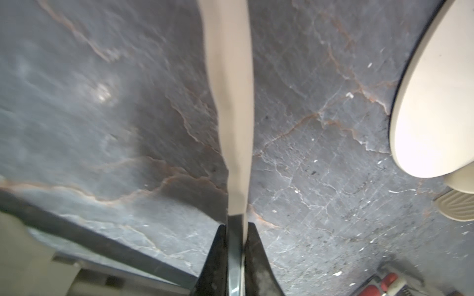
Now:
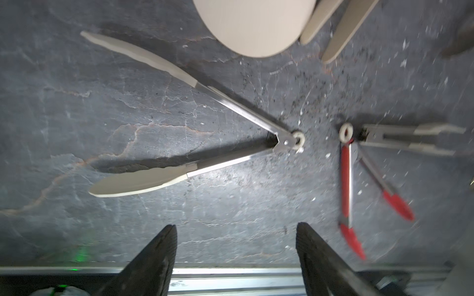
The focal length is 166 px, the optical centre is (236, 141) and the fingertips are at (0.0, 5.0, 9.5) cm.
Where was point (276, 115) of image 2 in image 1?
[352, 235]
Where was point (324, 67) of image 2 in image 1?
[427, 209]
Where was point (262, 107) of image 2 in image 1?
[349, 221]
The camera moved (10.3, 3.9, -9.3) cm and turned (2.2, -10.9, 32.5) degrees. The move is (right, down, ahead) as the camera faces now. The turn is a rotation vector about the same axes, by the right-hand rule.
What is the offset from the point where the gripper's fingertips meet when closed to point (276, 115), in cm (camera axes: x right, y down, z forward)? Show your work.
Same point in image 1: (352, 235)
Lens distortion: small
Without the rotation = (352, 235) rotated by (-2.2, 10.9, -32.5) degrees = (454, 158)
Shift in x = 454 - 276 = 178 px
Pixels from centre = 454 - 236 = 218 px
Depth = (focal length * move right - pixels from centre * move ahead) / shift = (166 * 10.3 - 218 * (-9.3)) / 178 = (1709.8 - (-2027.4)) / 178 = 3737.2 / 178 = 21.0 cm
Right of the camera ~ 5.1 cm
Down from the camera ~ -3.0 cm
From the fingertips = (right, down, depth) - fingertips = (5.1, -3.0, 21.0) - (0.0, 5.0, 9.5) = (5.1, -8.0, 11.5) cm
Between the fingers? no
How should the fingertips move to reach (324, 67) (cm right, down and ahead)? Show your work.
Same point in image 1: (427, 209)
Lens distortion: small
Without the rotation = (427, 209) rotated by (-2.2, 10.9, -32.5) degrees = (536, 77)
Shift in x = 536 - 324 = 212 px
Pixels from centre = 536 - 236 = 300 px
Depth = (focal length * move right - pixels from centre * move ahead) / shift = (166 * 10.3 - 300 * (-9.3)) / 212 = (1709.8 - (-2790)) / 212 = 4499.8 / 212 = 21.2 cm
Right of the camera ~ 11.2 cm
Down from the camera ~ -8.9 cm
From the fingertips = (right, down, depth) - fingertips = (11.2, -8.9, 21.2) - (0.0, 5.0, 9.5) = (11.2, -13.9, 11.7) cm
Between the fingers? no
